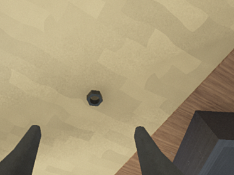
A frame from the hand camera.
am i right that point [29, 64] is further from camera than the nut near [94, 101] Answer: No.
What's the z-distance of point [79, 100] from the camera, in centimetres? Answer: Approx. 16.8 cm.
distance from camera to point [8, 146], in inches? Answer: Approx. 7.3 in.
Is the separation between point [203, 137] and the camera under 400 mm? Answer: Yes.
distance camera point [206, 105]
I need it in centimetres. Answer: Approx. 18.6 cm.
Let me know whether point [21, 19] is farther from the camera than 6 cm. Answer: Yes.
